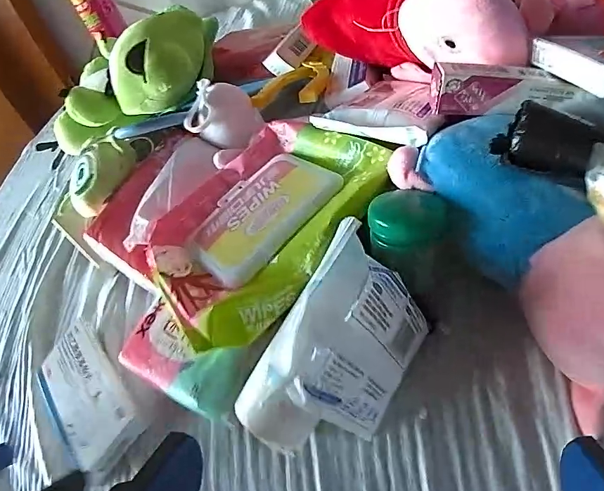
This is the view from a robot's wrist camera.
What distance separates pixel column 289, row 28 from the camera? A rough figure will do.
=> ~47 cm
Is pixel column 385, row 440 or pixel column 98, row 212 the nearer one?
=> pixel column 385, row 440
From the camera, how far is pixel column 301, row 77? A rough figure will do.
=> ~39 cm
Give the range difference of pixel column 74, row 43 relative to pixel column 231, row 110. A rough figure will do.
=> ~49 cm
How far back from the lens is pixel column 36, row 110? A rough figure will do.
=> ~83 cm
Pixel column 301, row 77 and pixel column 385, row 440: distance? A rough figure will do.
=> ~32 cm
Estimate, in the real 3D scene, the distance from pixel column 231, row 110 to pixel column 36, row 110. A rough figure will do.
=> ~79 cm
